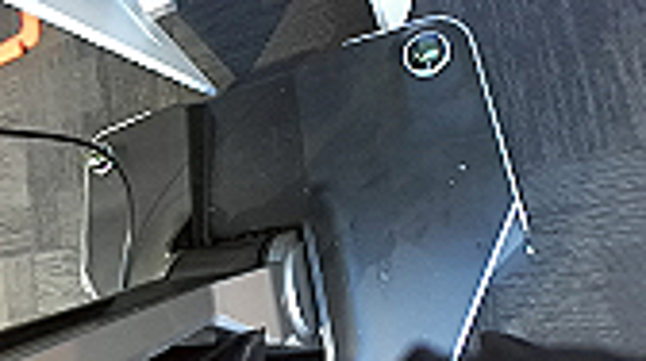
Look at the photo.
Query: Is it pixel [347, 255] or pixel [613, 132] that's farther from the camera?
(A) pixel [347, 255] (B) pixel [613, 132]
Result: B
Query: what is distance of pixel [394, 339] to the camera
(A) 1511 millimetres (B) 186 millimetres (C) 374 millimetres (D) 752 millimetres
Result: C
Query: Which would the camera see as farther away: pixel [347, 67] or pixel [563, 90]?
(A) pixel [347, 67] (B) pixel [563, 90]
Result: B
